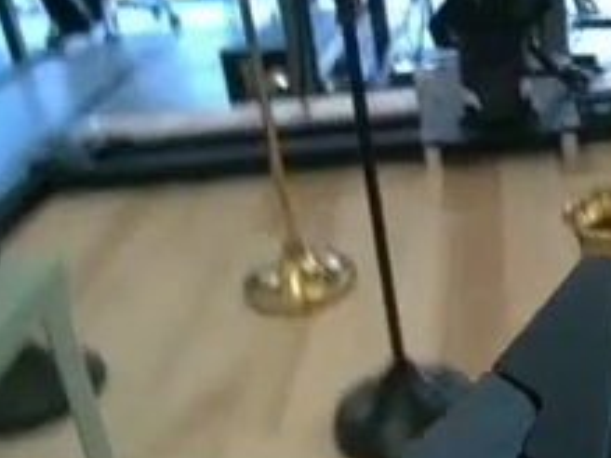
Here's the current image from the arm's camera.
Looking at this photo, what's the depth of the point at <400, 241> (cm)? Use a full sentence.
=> The z-distance from the camera to the point at <400, 241> is 63 cm.
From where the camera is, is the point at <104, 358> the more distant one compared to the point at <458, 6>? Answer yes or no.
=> no
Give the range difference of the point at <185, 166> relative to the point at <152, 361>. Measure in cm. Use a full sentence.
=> The additional distance from the camera to the point at <185, 166>, beyond the point at <152, 361>, is 25 cm.
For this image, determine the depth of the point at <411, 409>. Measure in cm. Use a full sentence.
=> The range from the camera to the point at <411, 409> is 43 cm.
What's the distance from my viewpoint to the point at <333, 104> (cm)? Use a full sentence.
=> The distance from the camera to the point at <333, 104> is 89 cm.
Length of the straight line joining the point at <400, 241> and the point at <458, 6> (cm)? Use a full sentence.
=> Taking depth into account, the point at <400, 241> and the point at <458, 6> are 18 cm apart.
